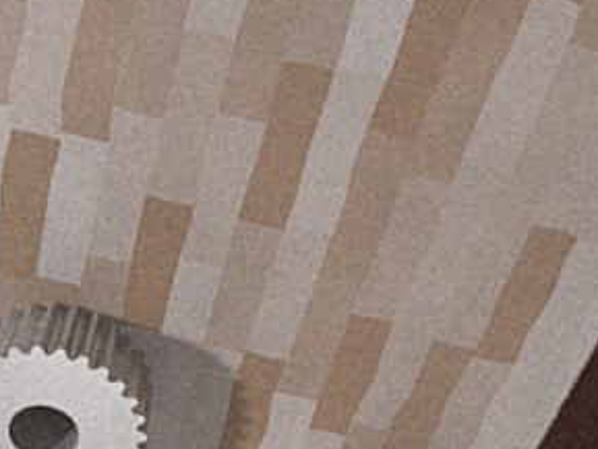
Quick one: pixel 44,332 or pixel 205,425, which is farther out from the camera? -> Pixel 205,425 is farther.
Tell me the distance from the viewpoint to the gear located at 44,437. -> Roughly 0.169 m.
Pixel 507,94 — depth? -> Around 0.159 m.
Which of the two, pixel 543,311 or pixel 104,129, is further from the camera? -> My answer is pixel 543,311.
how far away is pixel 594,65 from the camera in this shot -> It's about 0.159 m away.
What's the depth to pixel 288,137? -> 0.158 m.
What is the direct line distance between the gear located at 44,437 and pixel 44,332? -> About 0.029 m.
